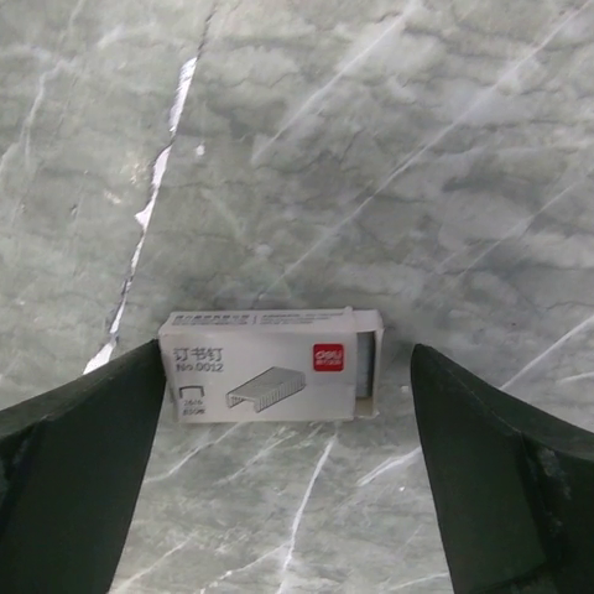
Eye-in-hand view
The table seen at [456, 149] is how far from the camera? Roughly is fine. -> 5 inches.
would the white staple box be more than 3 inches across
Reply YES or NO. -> NO.
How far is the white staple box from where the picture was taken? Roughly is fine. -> 5 inches.
